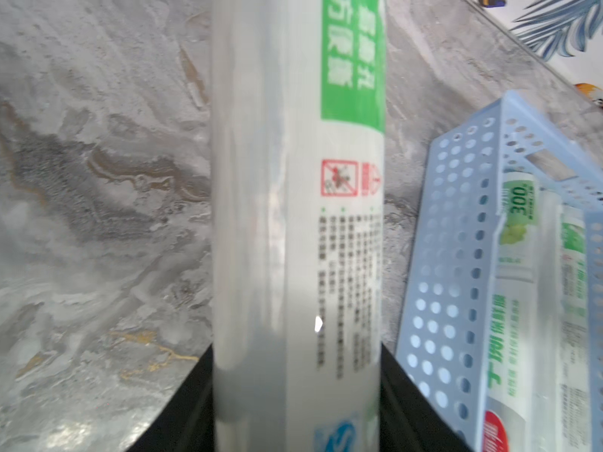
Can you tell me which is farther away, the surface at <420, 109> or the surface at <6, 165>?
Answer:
The surface at <420, 109>
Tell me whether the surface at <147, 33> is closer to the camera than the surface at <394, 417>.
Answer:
Nope
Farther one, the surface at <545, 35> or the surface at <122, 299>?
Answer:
The surface at <545, 35>
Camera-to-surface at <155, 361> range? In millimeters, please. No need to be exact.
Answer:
164 millimeters
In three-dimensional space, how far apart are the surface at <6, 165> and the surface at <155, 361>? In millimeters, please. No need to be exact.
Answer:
140 millimeters
